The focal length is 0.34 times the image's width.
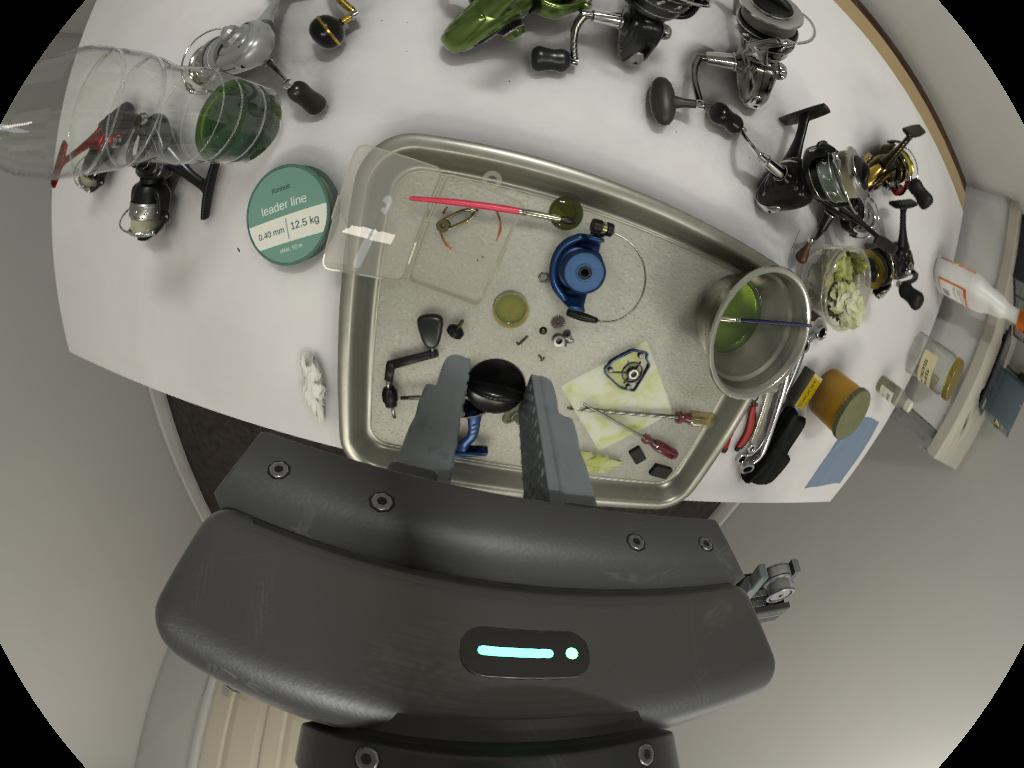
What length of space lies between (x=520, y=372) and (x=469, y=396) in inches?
0.97

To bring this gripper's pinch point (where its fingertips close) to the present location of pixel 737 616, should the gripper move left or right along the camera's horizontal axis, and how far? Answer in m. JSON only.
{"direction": "right", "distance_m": 0.053}

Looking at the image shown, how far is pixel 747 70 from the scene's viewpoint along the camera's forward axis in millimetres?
148

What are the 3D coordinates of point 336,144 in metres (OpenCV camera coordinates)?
(-0.144, -0.196, 0.210)

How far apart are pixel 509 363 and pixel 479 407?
25 mm

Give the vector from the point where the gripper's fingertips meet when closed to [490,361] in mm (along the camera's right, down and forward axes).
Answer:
(-2, -10, -9)

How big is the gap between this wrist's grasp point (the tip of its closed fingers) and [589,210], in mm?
185

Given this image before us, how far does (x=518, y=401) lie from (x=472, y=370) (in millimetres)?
24

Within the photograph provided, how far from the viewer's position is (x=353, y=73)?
0.587 ft

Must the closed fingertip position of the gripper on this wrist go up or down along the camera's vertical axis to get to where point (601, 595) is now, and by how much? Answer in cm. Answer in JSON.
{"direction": "down", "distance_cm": 3.6}

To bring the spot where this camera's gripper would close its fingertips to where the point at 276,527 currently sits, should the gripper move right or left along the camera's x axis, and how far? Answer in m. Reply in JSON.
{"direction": "left", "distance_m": 0.032}

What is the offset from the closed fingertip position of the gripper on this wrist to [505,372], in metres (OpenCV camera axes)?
(0.005, -0.005, -0.008)

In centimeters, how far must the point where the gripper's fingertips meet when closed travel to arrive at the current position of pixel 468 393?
1.3

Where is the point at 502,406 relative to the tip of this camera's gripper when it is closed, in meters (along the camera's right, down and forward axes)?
(0.003, 0.009, 0.000)

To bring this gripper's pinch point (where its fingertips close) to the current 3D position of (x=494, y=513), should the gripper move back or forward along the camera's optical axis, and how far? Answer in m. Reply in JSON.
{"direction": "back", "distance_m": 0.091}

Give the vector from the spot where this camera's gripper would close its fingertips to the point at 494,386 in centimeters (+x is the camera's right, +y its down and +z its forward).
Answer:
(0.0, 0.1, -0.8)

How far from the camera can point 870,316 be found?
0.307 m

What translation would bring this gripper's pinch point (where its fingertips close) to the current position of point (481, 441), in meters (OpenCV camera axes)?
(-0.025, 0.060, 0.209)

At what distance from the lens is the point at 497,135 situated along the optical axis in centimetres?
22.0

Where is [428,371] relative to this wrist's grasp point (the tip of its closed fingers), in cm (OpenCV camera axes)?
(-7.1, -1.2, 16.4)
